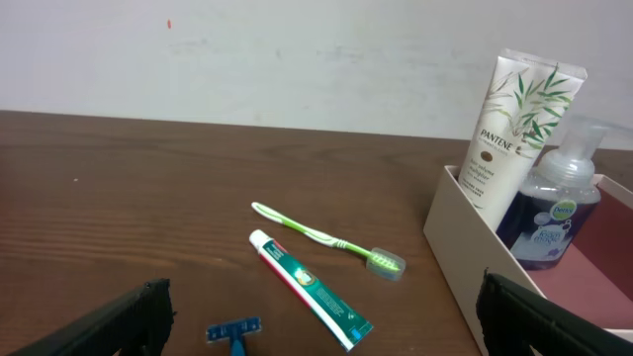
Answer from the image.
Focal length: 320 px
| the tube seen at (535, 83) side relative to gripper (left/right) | right |
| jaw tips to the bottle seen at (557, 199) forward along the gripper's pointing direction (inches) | 7.4 |
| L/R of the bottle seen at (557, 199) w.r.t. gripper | right |
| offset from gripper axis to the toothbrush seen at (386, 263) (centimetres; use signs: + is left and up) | -6.8, -14.3 |
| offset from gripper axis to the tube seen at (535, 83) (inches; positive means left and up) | -6.7, 1.2 |
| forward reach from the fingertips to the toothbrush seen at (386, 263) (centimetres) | 17.7 |
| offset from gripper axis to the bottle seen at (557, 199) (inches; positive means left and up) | -8.8, -3.0 |
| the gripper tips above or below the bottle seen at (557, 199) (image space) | below |
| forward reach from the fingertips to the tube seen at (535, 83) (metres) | 0.184 |
